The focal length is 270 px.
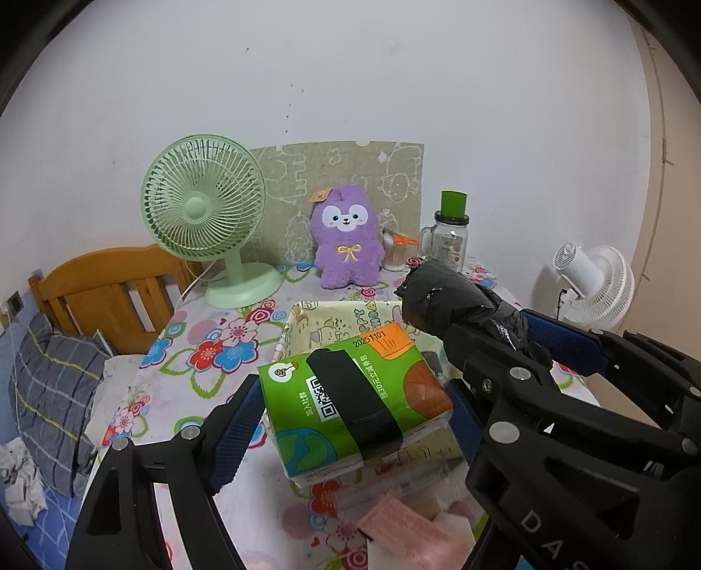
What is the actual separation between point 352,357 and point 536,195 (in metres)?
0.771

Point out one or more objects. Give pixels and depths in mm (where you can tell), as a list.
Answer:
- green tissue pack [355, 401]: 100 mm
- glass jar [449, 241]
- green desk fan [206, 215]: 343 mm
- flowered tablecloth [210, 351]: 381 mm
- pale yellow fabric storage box [351, 316]: 311 mm
- purple plush toy [346, 241]: 500 mm

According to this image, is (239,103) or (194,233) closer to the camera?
(194,233)

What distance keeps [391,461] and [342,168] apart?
0.547 metres

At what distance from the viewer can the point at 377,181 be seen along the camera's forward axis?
556 millimetres

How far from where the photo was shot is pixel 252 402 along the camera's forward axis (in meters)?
0.095

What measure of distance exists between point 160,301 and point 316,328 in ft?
1.912

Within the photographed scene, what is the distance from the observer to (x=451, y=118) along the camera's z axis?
478 mm

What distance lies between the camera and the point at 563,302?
1.963 ft

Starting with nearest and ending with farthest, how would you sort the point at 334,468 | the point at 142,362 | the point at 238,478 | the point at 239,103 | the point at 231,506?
the point at 334,468 → the point at 231,506 → the point at 238,478 → the point at 142,362 → the point at 239,103

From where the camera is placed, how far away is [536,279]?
734mm

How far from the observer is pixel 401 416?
0.095m

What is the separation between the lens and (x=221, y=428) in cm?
7.4

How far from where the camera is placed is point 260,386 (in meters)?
0.105

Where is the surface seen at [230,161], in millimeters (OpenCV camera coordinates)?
(-178, -210, 322)

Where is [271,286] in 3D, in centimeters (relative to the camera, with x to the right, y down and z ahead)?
(-16.4, -4.0, 52.4)

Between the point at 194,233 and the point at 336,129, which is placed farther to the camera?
the point at 336,129

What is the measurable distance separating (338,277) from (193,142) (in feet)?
1.167
